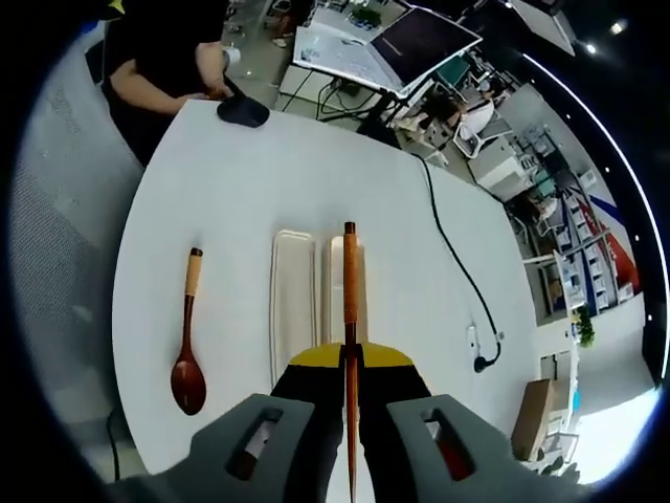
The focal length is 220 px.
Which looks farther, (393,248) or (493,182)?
(493,182)

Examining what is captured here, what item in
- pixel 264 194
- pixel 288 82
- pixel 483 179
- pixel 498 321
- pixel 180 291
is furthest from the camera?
pixel 483 179

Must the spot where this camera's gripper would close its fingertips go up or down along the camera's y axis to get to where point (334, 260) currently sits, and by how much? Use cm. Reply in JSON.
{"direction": "up", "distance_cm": 3.8}

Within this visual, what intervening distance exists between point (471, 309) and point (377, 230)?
11.10 inches

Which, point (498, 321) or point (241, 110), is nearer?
point (241, 110)

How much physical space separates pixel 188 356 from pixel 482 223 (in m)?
0.774

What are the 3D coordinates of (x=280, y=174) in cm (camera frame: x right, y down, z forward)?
(-9.9, -11.3, 32.3)

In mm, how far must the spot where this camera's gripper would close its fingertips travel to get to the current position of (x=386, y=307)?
199

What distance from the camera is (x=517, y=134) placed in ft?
9.008

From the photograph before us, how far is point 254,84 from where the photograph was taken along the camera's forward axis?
1.521 m

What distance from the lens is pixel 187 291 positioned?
196 millimetres

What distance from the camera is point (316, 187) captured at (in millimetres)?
347

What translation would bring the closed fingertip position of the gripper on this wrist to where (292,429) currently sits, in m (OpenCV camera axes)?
(-0.025, -0.007, -0.085)

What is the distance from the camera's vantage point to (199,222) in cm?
23.6

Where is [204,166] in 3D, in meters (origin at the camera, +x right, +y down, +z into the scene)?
(-0.206, -0.120, 0.266)

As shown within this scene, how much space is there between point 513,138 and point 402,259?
4349 millimetres

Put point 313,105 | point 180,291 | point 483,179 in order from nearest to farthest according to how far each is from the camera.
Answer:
1. point 180,291
2. point 313,105
3. point 483,179

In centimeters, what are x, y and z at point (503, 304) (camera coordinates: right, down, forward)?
(45.8, 16.5, 50.2)

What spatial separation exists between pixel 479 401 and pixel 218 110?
0.787 meters

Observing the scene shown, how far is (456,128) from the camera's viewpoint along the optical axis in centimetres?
177.4

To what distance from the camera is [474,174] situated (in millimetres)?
2785

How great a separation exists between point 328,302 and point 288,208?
0.469 ft

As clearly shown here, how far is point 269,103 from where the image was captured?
1505 millimetres

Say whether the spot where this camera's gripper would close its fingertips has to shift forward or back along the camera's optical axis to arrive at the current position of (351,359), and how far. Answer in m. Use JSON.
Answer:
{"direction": "back", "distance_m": 0.020}

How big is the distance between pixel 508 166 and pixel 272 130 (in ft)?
11.042

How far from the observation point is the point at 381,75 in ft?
1.362

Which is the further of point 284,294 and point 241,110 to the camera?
point 241,110
